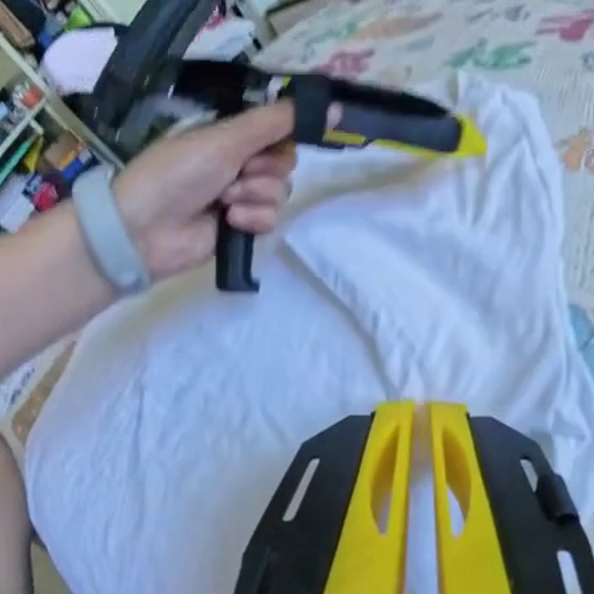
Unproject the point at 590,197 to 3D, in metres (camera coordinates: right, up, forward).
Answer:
(0.154, 0.068, 0.167)

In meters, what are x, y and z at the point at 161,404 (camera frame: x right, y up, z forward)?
(-0.099, -0.069, 0.258)

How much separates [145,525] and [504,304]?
0.251 meters

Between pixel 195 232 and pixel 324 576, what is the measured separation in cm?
17.8

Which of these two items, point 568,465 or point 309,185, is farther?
point 309,185

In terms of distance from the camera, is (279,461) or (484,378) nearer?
(484,378)

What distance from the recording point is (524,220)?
0.177m

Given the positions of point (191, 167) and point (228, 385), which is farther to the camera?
point (228, 385)

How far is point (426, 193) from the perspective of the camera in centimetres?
22.2

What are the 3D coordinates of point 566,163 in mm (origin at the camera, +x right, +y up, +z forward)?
(155, 96, 191)

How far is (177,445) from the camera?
0.746 feet

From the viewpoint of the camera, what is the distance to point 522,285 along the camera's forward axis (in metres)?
0.155

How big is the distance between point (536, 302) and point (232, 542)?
0.193 m

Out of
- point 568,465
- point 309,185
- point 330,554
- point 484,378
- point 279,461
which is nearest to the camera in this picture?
point 330,554

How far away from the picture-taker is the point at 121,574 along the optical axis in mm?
205

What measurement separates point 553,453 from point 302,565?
0.350 ft

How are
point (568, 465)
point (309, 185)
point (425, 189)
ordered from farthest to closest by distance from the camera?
point (309, 185), point (425, 189), point (568, 465)

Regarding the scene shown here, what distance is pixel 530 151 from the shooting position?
206 millimetres

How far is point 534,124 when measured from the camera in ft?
0.729

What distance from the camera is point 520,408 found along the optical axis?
124 millimetres

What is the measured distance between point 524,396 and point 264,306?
6.58 inches

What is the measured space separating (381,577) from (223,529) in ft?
0.498

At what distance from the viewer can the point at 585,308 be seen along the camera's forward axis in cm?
13.4
